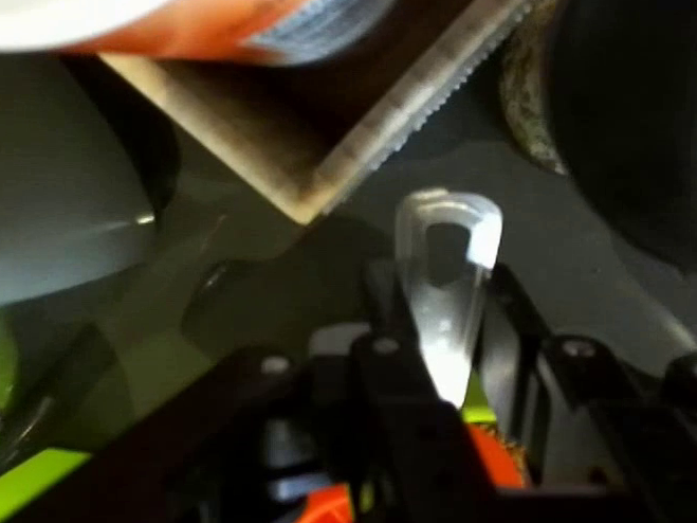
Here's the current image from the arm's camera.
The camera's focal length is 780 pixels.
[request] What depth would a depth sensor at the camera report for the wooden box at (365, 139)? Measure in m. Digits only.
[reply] 0.171
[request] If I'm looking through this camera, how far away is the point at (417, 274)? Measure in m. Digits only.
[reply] 0.163
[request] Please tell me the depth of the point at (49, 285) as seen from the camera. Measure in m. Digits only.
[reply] 0.190
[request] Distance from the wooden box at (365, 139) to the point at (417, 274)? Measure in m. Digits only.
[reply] 0.033
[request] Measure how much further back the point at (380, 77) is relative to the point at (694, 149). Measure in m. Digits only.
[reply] 0.142
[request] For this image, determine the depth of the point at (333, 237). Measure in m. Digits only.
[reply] 0.265
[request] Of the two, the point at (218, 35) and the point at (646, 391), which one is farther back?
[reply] point at (646, 391)
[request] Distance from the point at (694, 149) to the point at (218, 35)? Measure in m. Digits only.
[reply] 0.063
